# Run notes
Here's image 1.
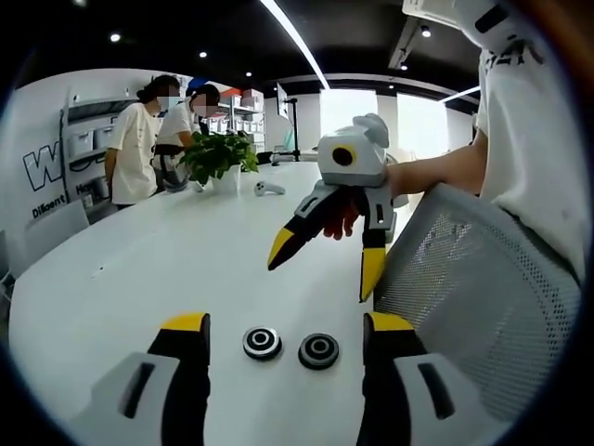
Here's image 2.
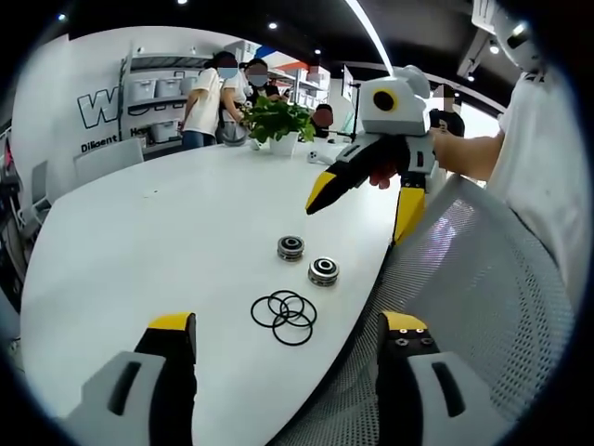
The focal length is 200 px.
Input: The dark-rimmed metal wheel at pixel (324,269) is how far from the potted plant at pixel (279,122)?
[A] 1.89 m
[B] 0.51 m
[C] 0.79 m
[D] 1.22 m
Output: C
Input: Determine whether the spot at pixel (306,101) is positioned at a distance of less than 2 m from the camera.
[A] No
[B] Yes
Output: A
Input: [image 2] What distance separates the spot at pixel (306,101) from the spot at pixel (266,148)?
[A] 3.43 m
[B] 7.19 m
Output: A
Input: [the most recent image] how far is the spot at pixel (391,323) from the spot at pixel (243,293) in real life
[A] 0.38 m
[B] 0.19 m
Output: B
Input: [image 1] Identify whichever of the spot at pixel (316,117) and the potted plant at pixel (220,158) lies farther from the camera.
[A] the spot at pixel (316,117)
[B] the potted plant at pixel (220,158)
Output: A
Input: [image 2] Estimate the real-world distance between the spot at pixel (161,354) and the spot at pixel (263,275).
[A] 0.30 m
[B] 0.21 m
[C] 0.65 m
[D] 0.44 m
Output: B
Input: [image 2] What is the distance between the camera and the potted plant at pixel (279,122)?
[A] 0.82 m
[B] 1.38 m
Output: A
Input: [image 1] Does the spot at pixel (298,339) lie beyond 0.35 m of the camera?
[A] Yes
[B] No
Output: B
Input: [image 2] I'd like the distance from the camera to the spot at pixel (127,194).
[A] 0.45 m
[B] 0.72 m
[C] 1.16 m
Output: A
